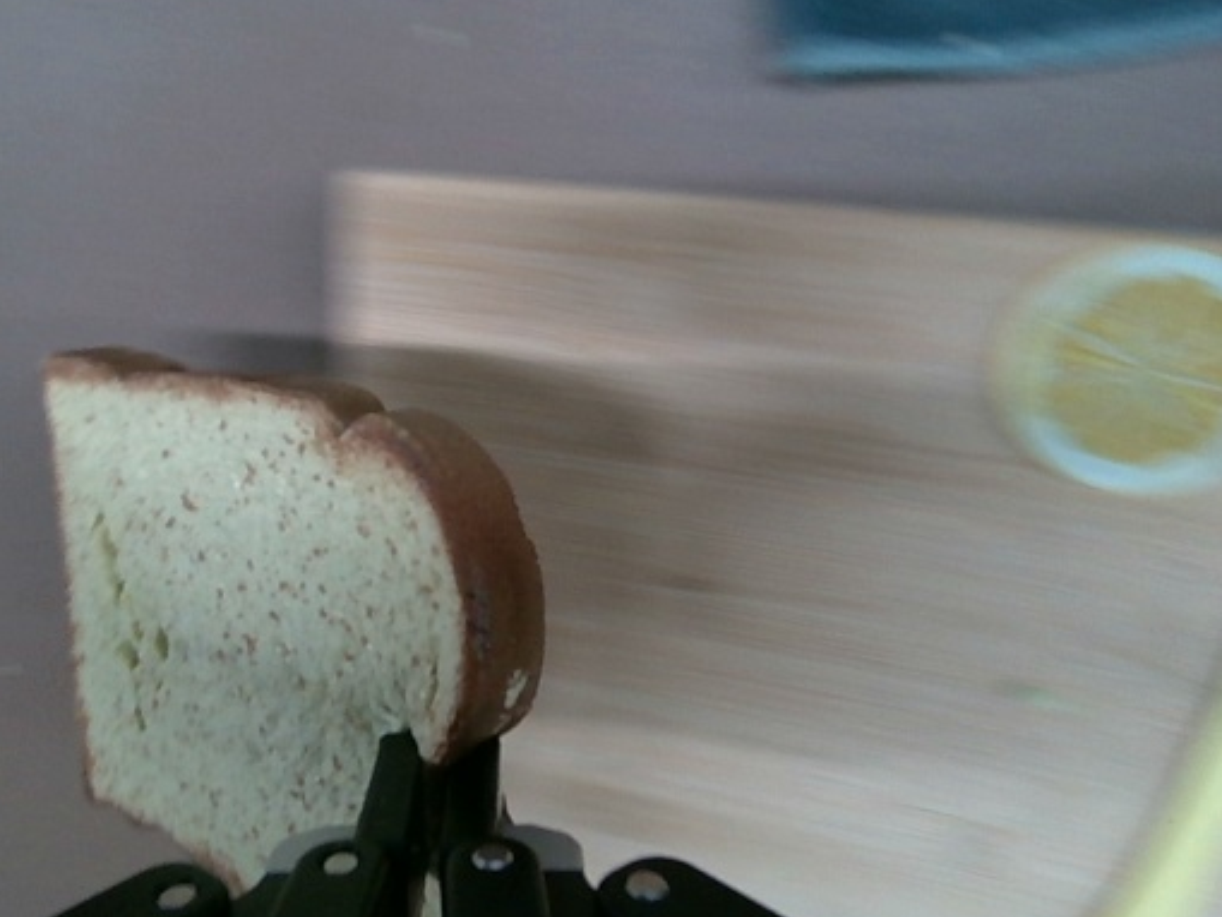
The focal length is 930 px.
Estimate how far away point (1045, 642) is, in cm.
24.2
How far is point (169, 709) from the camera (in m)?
0.202
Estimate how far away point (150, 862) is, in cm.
39.6
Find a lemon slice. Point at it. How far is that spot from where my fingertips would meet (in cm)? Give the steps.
Where the fingertips would meet: pixel (441, 781), depth ≈ 16.4 cm
Lemon slice: pixel (1129, 366), depth ≈ 21.3 cm
Forward = object depth - fingertip depth = 21.3 - 16.4 = 4.9 cm
Right of the fingertips ≈ 15.6 cm
Down from the fingertips ≈ -7.8 cm
Straight-line distance = sqrt(forward^2 + right^2 + down^2) = sqrt(4.9^2 + 15.6^2 + (-7.8)^2) = 18.1 cm
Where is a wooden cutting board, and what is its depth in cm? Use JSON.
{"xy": [884, 673], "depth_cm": 25.8}
